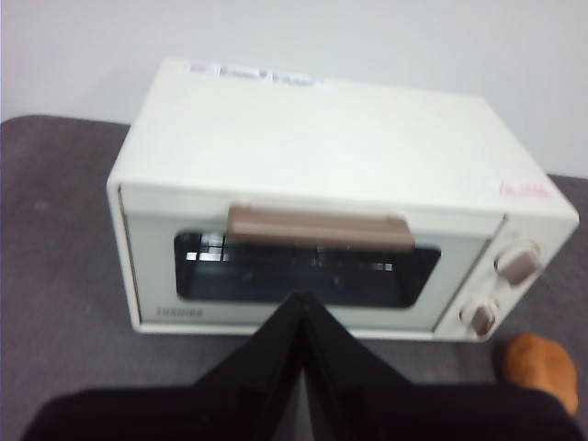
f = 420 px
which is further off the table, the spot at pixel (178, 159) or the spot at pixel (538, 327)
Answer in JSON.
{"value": "spot at pixel (178, 159)"}
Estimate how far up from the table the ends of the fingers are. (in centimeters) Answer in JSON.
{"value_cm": 29}
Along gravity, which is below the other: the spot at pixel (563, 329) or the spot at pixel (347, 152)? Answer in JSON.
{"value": "spot at pixel (563, 329)"}
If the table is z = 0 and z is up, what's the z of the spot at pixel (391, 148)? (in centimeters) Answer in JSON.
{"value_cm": 22}
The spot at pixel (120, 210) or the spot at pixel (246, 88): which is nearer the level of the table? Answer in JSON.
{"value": "spot at pixel (120, 210)"}
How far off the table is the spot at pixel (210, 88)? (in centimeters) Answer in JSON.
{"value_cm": 22}
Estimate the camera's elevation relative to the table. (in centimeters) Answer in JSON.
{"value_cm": 39}
